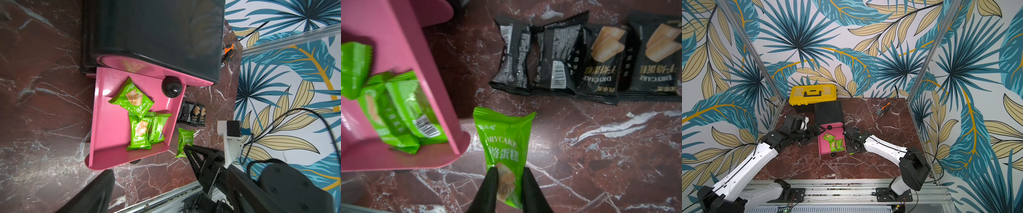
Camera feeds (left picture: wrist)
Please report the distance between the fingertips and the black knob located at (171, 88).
About 10.2 centimeters
